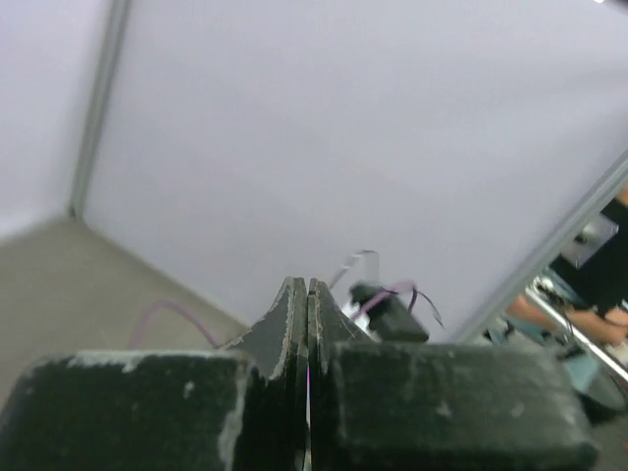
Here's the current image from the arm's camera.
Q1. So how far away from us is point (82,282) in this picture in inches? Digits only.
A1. 33.3

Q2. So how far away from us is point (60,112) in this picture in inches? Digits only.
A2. 32.9

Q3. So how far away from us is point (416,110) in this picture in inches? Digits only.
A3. 28.5

